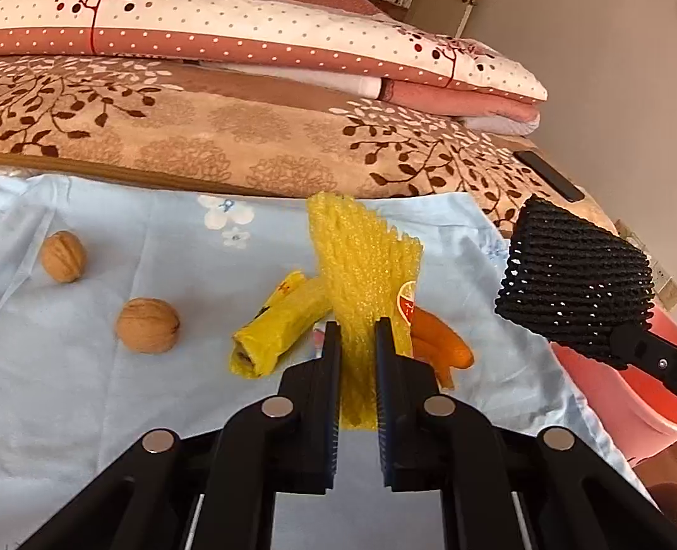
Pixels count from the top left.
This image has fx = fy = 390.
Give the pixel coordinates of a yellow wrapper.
(280,321)
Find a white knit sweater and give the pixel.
I don't see a white knit sweater.
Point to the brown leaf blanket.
(204,132)
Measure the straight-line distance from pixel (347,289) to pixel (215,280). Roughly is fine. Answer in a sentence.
As the crow flies, pixel (347,289) to pixel (215,280) is 168 millimetres.
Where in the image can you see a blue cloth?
(40,384)
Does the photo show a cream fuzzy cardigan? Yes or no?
no
